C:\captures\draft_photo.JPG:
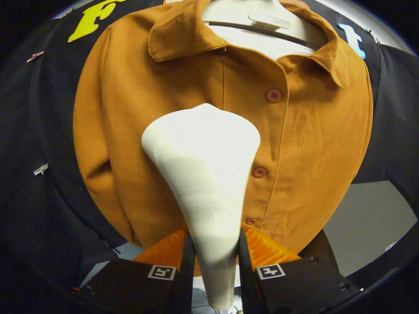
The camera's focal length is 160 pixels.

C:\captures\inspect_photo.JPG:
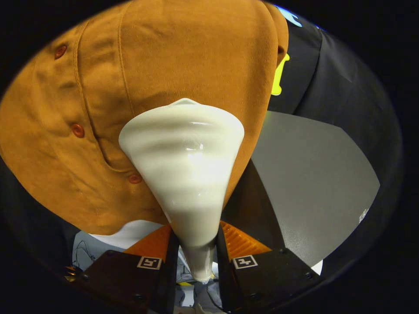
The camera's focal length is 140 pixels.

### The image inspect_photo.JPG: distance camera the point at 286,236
11.1 centimetres.

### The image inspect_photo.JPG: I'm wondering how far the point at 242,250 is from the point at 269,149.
16.0 centimetres.

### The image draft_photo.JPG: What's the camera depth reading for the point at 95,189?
17.1 centimetres.

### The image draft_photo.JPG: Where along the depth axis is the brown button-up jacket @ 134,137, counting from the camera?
14.4 centimetres.

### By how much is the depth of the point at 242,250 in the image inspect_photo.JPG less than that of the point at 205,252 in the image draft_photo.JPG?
2.8 centimetres.

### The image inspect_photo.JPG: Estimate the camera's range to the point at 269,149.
19.5 centimetres.

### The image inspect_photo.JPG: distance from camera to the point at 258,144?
19.6 centimetres.

